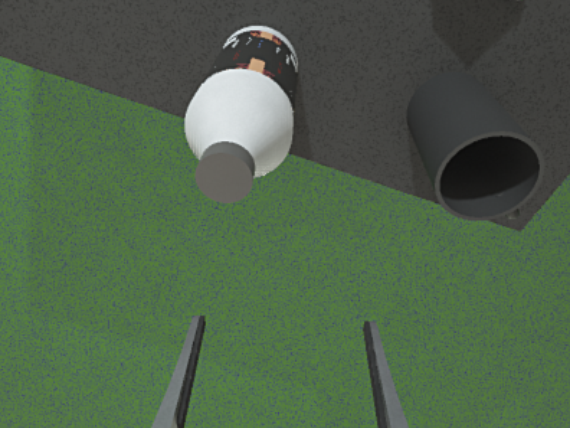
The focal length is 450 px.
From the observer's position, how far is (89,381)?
1770 mm

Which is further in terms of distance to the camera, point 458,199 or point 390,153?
point 390,153

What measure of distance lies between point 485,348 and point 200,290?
0.97 meters

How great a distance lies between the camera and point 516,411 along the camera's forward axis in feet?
5.68

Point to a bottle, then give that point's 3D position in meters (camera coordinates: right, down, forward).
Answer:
[243,113], at (-0.023, -0.056, 0.249)

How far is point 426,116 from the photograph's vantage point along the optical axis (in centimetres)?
34.7

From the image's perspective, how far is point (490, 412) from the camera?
5.728 feet

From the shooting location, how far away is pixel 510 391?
5.450 feet

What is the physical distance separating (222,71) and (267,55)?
45 millimetres

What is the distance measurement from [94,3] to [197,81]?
0.325 ft

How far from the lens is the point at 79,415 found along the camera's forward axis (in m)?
1.92

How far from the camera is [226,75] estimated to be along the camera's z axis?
10.41 inches

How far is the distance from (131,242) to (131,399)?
33.45 inches

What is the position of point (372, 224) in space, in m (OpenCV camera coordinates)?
(0.241, 0.027, 1.259)

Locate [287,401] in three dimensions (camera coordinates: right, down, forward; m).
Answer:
(0.007, 0.737, 1.776)

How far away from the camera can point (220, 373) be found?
1696 millimetres
